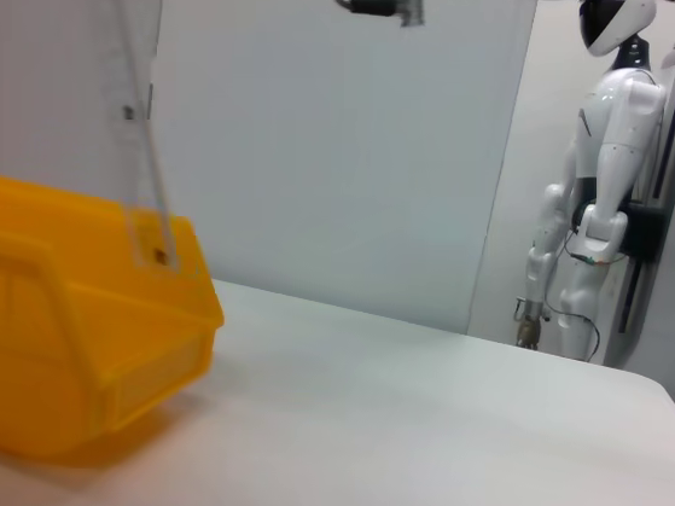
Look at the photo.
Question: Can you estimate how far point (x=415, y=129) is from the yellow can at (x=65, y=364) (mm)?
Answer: 505 mm

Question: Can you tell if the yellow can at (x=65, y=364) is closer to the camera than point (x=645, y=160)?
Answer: Yes

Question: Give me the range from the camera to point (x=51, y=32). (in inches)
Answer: Estimated at 25.4 in.

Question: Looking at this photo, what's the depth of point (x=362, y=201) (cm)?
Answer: Depth: 80.1 cm.

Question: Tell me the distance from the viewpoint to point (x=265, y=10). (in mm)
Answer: The depth is 798 mm.

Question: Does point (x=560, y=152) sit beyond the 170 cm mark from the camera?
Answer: Yes

